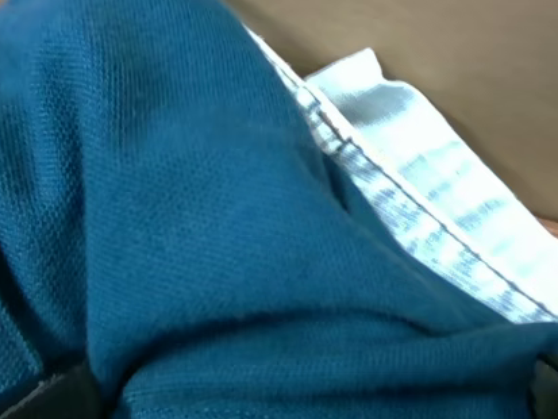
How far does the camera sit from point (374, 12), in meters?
Roughly 0.123 meters
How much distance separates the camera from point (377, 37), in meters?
Roughly 0.130 meters
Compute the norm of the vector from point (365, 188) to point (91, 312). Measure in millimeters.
Roughly 75 millimeters
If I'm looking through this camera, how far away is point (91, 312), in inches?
Roughly 3.5 inches
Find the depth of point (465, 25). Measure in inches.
Roughly 4.5 inches
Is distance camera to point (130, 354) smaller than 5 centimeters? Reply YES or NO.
NO
